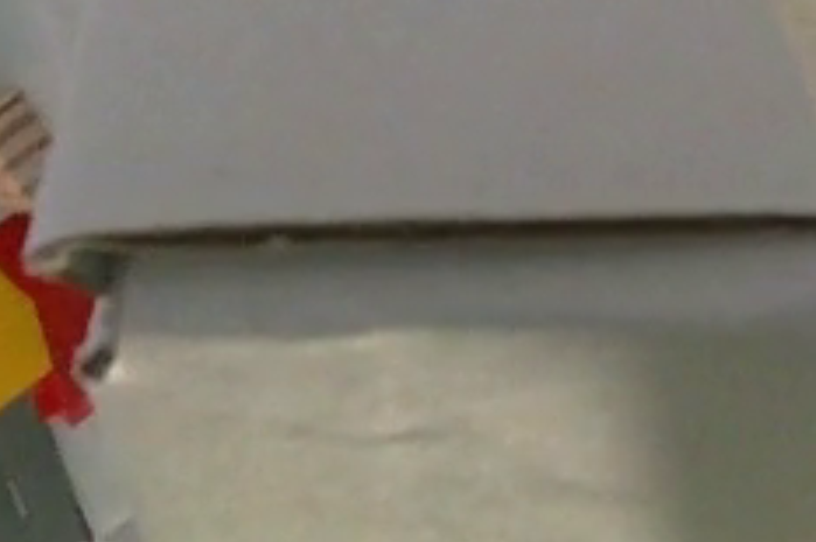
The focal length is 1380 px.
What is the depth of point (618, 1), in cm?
6.2
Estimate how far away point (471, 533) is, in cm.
5.5
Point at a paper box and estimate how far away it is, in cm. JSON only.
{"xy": [439, 166], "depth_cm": 5.4}
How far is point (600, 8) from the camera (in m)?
0.061
